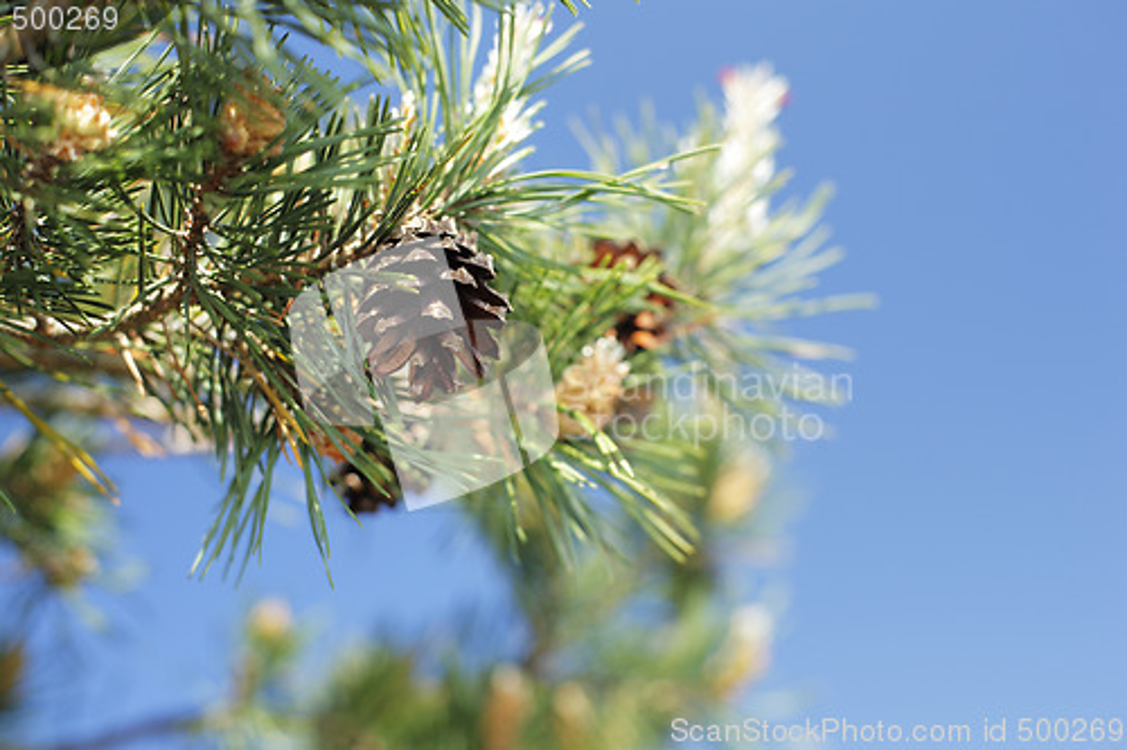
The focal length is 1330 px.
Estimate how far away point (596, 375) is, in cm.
40.7
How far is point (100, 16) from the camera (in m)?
0.308
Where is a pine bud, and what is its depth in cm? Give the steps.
Pixel: (593, 386)
Endpoints: (569, 435), (616, 341)
Apparent size = sqrt((616 - 569)**2 + (435 - 341)**2) = 105 px
Physical size ~ 3.2 cm
Depth = focal length * physical size / apparent size = 1330 * 3.2 / 105 = 40.5 cm
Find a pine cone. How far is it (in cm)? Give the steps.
Pixel: (431, 309)
Endpoints: (420, 399), (440, 224)
Apparent size = sqrt((440 - 420)**2 + (399 - 224)**2) = 176 px
Physical size ~ 4.3 cm
Depth = focal length * physical size / apparent size = 1330 * 4.3 / 176 = 32.5 cm
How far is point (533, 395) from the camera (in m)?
0.398
